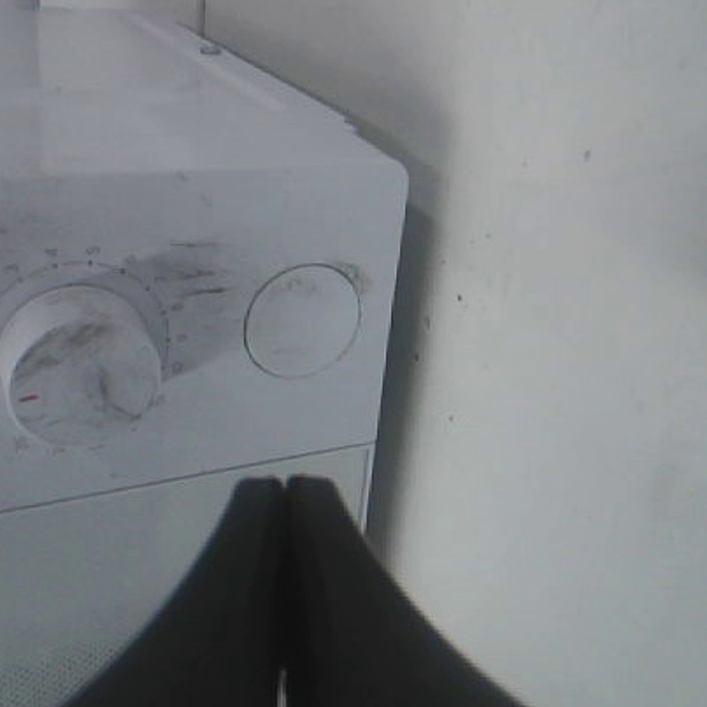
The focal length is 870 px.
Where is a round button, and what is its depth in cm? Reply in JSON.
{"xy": [302, 321], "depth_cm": 24.5}
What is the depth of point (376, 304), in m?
0.252
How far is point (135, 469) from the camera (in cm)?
24.5
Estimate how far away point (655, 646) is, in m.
0.196
